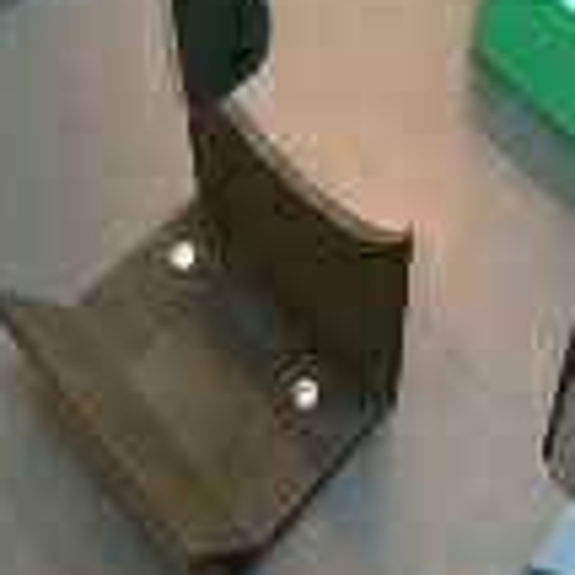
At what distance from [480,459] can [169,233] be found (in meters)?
0.156

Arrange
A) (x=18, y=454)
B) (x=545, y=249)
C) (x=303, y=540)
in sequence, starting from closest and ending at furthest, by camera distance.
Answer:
(x=303, y=540) < (x=18, y=454) < (x=545, y=249)

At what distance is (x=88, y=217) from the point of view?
1.299ft

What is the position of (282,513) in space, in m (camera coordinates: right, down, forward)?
(-0.002, 0.063, 0.310)

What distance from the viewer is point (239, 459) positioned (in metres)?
0.322

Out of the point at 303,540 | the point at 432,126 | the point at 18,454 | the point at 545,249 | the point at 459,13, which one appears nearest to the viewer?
the point at 303,540

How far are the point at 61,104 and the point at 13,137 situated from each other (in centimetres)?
2.7

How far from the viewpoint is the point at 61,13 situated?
471 mm

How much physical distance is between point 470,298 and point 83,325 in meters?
0.165

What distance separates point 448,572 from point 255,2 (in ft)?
0.610

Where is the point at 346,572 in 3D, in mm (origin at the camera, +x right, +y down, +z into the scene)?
(22, 79, 304)

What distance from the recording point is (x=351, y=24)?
1.507 feet

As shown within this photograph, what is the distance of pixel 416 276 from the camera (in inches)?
14.66

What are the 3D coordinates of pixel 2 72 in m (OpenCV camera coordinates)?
(-0.145, -0.081, 0.448)

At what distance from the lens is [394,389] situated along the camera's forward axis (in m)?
0.333

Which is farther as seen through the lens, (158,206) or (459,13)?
(459,13)

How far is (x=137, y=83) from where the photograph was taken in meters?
0.440

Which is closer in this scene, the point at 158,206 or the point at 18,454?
the point at 18,454

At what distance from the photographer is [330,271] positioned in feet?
1.066

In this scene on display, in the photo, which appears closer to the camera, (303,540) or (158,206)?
(303,540)

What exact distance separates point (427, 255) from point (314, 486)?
0.105 metres

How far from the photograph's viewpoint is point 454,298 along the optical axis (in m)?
0.365

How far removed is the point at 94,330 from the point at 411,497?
0.141 meters
